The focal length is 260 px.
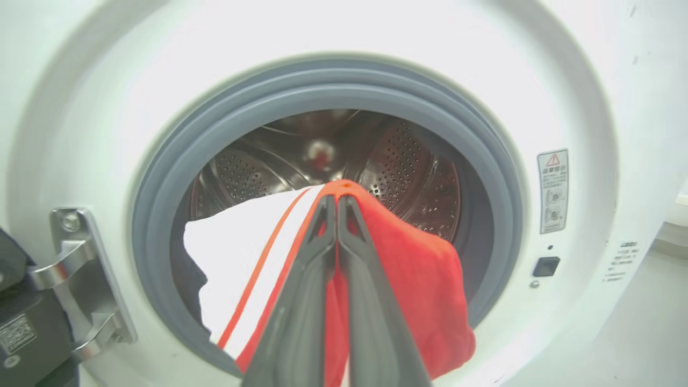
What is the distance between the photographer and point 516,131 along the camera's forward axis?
202 mm

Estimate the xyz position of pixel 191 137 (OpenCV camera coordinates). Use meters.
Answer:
(-0.103, -0.033, 0.182)

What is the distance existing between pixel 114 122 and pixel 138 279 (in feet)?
0.44

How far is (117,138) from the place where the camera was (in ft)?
0.58

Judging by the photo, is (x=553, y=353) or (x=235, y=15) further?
(x=553, y=353)

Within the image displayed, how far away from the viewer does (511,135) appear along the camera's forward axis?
203 mm

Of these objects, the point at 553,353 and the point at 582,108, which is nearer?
the point at 582,108

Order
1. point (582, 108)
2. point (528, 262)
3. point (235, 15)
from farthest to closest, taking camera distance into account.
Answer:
point (528, 262) → point (582, 108) → point (235, 15)

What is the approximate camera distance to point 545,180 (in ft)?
0.73

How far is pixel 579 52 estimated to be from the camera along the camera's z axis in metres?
0.17

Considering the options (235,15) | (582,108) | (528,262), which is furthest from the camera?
(528,262)

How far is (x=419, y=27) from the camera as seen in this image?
0.547ft

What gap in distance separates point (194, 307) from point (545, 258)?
0.35m

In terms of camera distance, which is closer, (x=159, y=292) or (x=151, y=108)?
(x=151, y=108)

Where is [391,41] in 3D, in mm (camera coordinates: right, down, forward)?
(32, -93, 169)

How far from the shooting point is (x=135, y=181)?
19.2cm

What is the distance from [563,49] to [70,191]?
361 millimetres

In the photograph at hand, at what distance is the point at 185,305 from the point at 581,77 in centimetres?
36.9

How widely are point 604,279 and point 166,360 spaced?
1.470 feet

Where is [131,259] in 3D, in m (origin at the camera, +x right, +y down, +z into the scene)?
(-0.174, 0.061, 0.216)

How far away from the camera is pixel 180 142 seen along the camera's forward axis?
0.597 feet

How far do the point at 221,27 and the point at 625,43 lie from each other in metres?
0.26

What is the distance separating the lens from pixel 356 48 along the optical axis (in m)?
0.17
